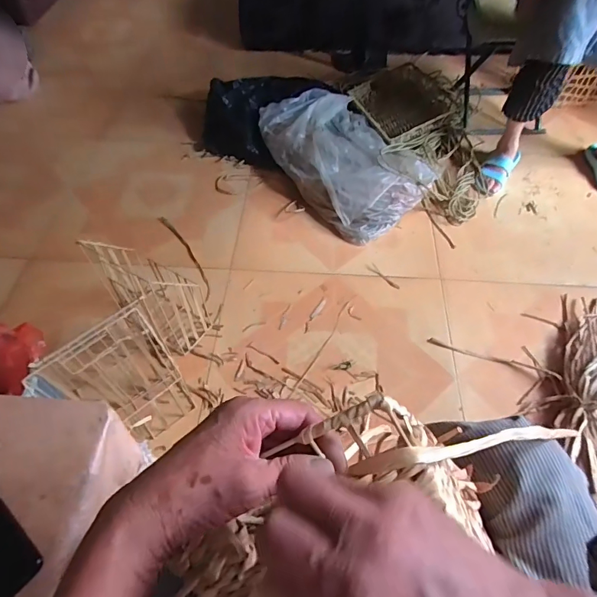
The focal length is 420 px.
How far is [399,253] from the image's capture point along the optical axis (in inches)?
47.61

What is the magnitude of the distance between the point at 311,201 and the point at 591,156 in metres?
0.996

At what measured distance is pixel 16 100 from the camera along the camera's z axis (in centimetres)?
166.6

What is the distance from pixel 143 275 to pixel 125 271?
0.195ft

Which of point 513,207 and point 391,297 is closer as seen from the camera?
point 391,297

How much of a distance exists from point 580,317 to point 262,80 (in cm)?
136.9

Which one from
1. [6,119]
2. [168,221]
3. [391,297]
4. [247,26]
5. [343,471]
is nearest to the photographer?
[343,471]

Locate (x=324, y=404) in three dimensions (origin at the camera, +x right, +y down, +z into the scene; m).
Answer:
(0.060, 0.243, 0.959)

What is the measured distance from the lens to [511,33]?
3.856ft

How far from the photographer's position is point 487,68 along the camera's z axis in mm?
1811

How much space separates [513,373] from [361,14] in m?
1.605

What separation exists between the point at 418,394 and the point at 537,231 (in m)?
0.686

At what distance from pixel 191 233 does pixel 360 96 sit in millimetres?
844

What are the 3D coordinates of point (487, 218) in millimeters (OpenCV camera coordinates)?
(589, -250, 1303)

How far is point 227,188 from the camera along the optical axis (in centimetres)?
137.7

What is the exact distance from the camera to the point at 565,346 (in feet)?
3.368

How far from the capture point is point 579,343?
100.5cm

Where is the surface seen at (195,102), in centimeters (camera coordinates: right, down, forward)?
(-37.5, -71.3, 152.1)

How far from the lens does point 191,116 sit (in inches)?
59.47

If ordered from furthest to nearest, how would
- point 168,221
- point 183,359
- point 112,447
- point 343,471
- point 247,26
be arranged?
point 247,26
point 168,221
point 183,359
point 112,447
point 343,471

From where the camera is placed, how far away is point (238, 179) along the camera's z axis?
1395 millimetres

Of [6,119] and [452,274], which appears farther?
[6,119]

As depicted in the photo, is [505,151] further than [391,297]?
Yes
